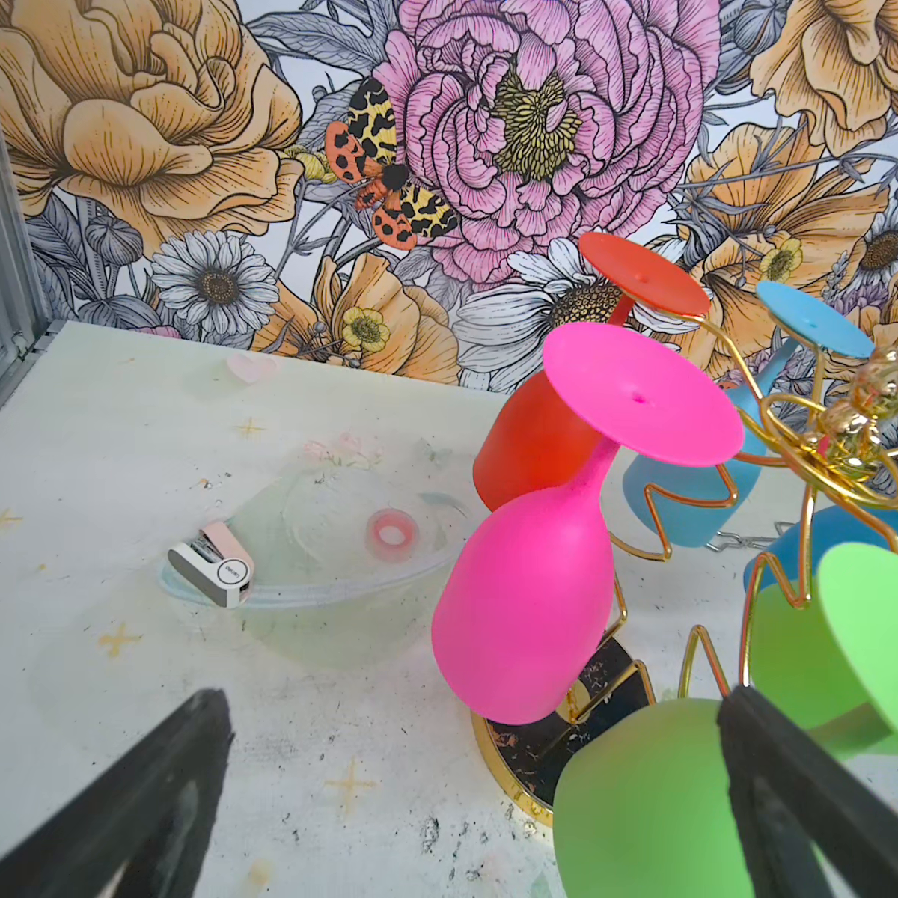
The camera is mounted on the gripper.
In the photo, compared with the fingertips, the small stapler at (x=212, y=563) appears higher.
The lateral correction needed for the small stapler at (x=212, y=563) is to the left.
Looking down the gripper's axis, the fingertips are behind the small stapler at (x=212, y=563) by 9.6 in.
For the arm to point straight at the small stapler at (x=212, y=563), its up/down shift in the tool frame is 6.6 in down.
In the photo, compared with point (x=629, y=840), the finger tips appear higher.
